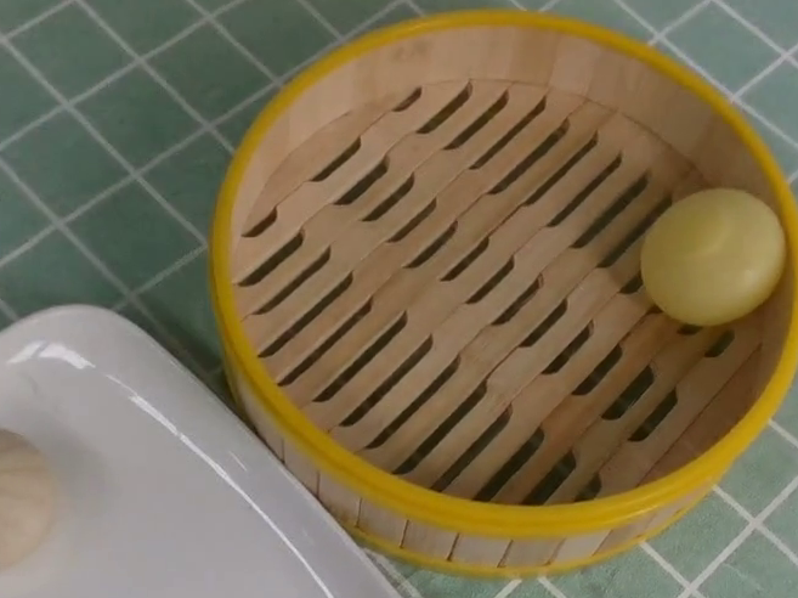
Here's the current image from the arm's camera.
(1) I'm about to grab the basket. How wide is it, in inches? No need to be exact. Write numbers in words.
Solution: Nine inches.
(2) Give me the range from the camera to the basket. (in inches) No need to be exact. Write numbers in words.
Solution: Seventeen inches.
